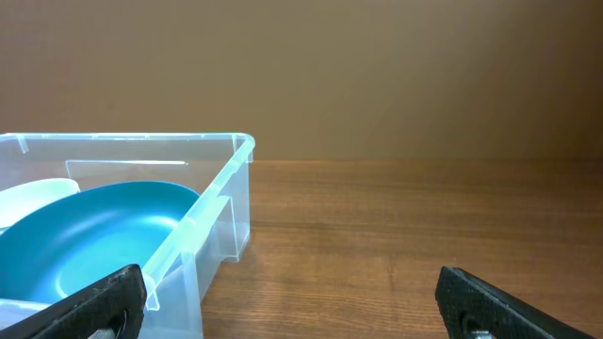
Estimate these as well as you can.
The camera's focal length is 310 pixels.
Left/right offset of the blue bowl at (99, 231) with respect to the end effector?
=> About 245 mm to the left.
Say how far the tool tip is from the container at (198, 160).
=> approx 337 mm
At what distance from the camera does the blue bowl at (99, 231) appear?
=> 370 mm from the camera.
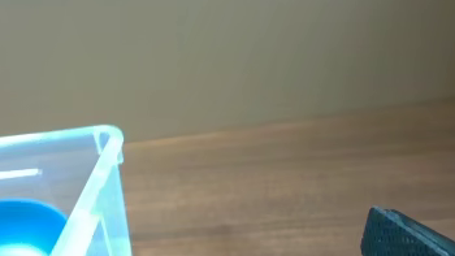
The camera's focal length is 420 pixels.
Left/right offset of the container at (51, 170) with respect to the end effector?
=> About 128 mm to the left.
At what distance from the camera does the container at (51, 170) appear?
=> 436 mm from the camera.
